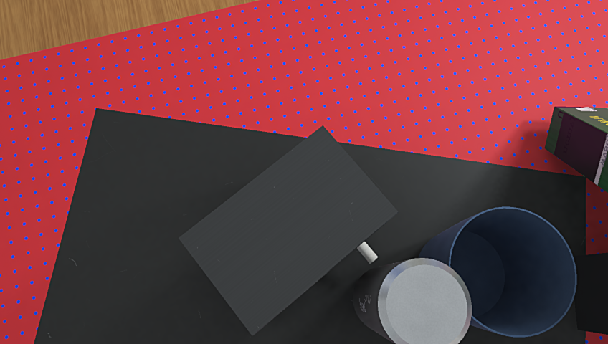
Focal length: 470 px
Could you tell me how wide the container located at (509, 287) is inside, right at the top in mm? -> 79
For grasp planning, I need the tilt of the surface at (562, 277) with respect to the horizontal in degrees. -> 89
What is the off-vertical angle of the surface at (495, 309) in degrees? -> 5
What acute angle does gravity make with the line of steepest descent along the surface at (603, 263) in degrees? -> 0
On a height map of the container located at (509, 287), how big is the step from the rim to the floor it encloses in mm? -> 95
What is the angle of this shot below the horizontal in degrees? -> 76
